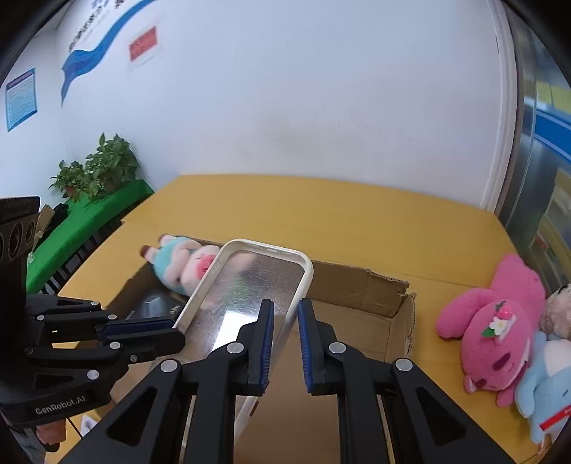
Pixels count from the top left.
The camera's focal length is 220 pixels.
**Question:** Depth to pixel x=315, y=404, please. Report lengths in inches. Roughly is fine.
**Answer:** Around 9 in.

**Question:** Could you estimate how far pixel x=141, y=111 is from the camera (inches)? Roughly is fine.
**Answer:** The camera is 29 in from pixel x=141, y=111.

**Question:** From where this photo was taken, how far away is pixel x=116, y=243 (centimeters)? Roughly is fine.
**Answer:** That's 55 cm.

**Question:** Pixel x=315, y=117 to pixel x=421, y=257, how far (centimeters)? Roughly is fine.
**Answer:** roughly 51 cm

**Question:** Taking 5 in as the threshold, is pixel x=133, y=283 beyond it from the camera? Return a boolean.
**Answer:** True

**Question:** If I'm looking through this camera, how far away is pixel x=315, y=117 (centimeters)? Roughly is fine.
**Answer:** 59 cm, roughly.

